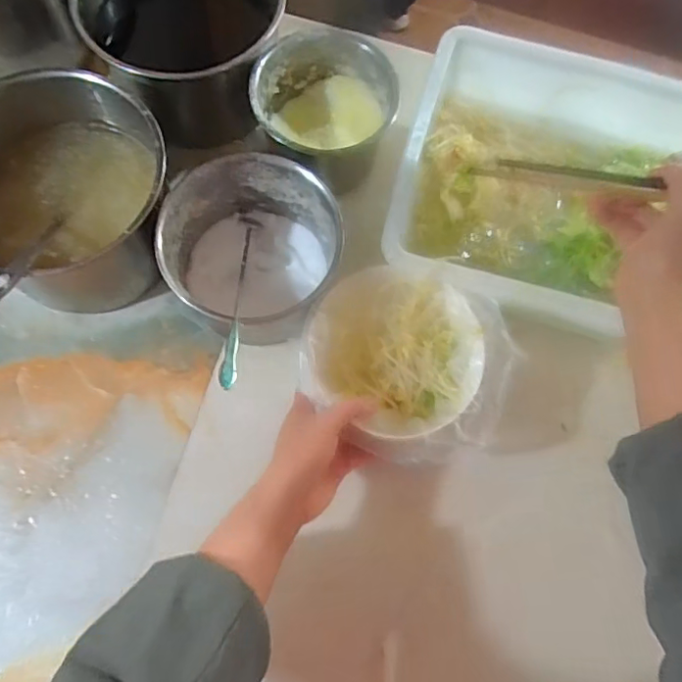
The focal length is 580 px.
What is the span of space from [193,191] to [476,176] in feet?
0.856

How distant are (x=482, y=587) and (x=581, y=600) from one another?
0.087 m

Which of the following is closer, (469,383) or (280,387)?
(469,383)

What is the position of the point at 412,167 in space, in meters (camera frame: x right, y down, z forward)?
(0.066, -0.161, 0.531)

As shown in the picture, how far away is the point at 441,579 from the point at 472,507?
71 millimetres

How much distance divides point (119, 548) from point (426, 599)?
280 millimetres

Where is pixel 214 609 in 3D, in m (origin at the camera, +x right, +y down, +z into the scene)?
(-0.080, 0.170, 0.364)

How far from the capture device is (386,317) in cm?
53.3

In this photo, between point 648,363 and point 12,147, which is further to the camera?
point 12,147

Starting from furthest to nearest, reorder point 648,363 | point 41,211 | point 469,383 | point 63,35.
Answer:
point 63,35, point 41,211, point 469,383, point 648,363

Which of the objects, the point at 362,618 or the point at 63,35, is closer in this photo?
the point at 362,618

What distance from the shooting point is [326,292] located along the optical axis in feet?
1.688

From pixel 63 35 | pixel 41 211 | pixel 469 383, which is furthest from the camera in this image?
pixel 63 35

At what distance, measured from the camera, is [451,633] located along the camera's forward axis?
0.509m

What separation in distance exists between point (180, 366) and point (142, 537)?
0.161 metres

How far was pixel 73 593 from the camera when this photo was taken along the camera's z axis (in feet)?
1.662

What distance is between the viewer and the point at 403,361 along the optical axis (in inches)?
20.47

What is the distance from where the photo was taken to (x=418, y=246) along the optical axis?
0.588 m

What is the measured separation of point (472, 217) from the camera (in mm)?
590

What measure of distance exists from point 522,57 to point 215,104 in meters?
0.326

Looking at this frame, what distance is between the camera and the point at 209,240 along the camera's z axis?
591mm

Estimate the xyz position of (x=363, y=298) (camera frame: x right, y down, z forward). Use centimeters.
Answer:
(2.0, -3.9, 52.6)

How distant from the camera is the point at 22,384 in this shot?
55.7cm
